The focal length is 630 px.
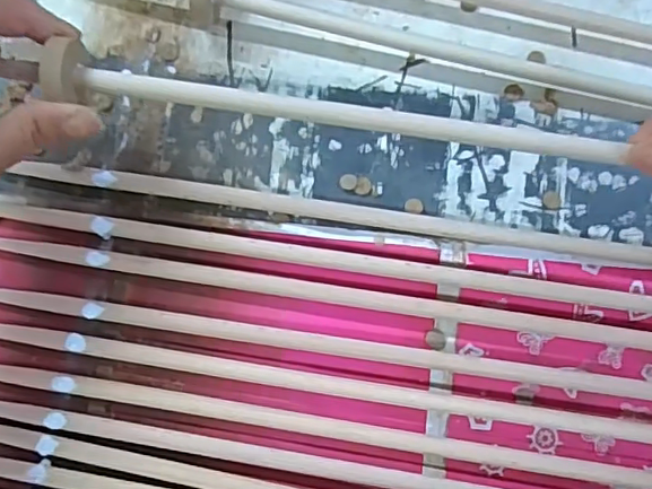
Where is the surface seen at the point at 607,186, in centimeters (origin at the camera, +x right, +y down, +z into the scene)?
(16.4, -3.3, 36.2)

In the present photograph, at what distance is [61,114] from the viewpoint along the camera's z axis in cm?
29.4

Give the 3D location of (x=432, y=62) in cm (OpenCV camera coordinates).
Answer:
(6.4, -10.7, 37.9)

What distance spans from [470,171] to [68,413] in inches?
10.14

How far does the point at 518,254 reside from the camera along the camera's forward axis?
35.3 cm

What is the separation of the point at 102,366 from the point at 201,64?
18.1 centimetres

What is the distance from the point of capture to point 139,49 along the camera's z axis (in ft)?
1.27

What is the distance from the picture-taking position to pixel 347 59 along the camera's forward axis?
1.261ft

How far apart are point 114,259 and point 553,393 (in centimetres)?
25.3

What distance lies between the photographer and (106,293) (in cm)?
35.7

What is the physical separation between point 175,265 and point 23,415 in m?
0.11

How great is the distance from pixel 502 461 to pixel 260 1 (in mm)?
294

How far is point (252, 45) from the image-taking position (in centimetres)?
38.6

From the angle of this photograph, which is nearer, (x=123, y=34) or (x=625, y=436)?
(x=625, y=436)

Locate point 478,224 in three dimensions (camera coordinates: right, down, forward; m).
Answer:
(0.088, -0.011, 0.358)

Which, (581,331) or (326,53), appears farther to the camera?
(326,53)

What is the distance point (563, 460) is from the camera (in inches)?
13.06

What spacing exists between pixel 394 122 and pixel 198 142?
0.376 ft

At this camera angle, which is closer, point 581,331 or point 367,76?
point 581,331

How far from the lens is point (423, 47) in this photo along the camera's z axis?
0.38 meters

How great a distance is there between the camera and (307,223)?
1.194 feet
